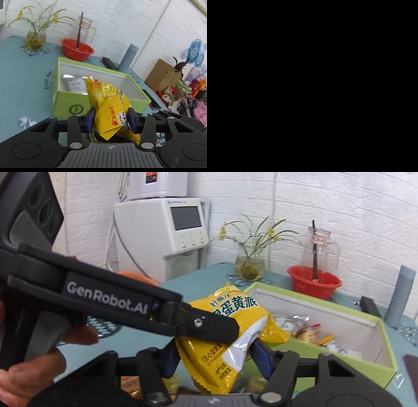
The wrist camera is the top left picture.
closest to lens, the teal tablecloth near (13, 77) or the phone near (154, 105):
the teal tablecloth
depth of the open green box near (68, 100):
0.250 m
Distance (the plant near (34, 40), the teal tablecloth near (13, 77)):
0.253 m
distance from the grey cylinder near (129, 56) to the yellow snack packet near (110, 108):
0.614 m
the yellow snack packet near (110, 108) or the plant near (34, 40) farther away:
the plant
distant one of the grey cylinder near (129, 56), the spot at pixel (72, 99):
the grey cylinder near (129, 56)
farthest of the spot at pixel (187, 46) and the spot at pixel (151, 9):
the spot at pixel (187, 46)
